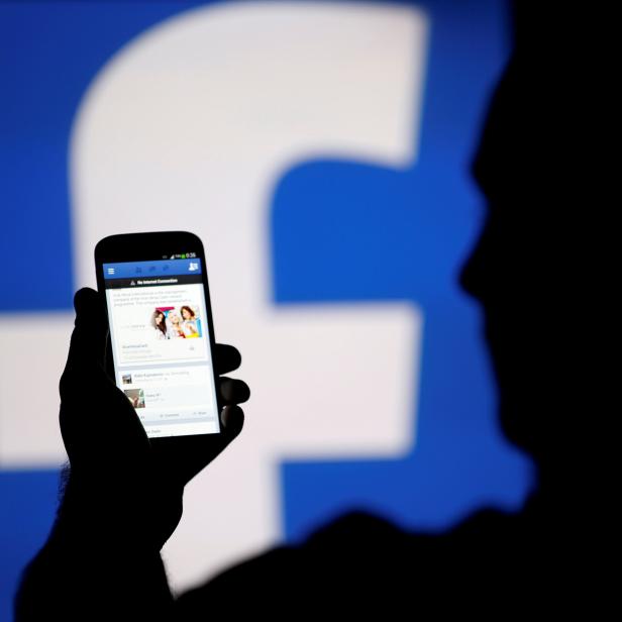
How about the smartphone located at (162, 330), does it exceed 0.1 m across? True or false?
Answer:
false
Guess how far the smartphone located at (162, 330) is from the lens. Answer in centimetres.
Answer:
It's roughly 59.0 cm from the lens.
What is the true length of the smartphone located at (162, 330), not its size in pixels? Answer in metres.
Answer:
It's 0.127 m long.
